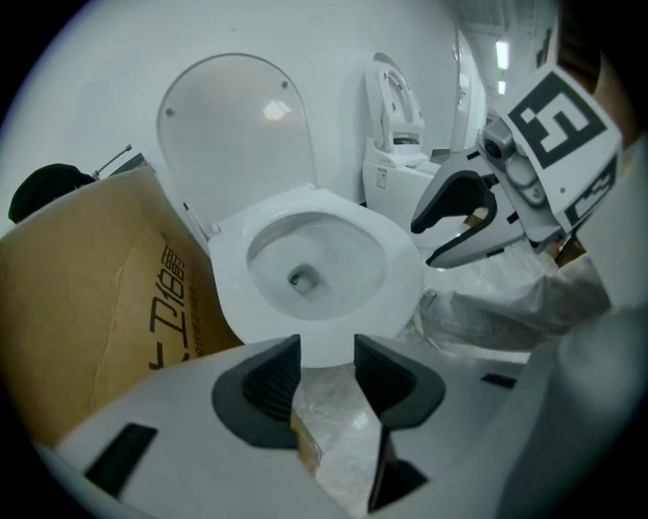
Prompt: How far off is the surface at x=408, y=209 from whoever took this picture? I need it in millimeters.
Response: 691

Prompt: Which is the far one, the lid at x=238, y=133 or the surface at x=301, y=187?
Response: surface at x=301, y=187

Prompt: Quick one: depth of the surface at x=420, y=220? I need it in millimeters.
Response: 156

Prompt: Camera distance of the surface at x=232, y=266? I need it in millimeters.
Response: 263

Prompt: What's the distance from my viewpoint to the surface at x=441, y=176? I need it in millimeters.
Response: 132

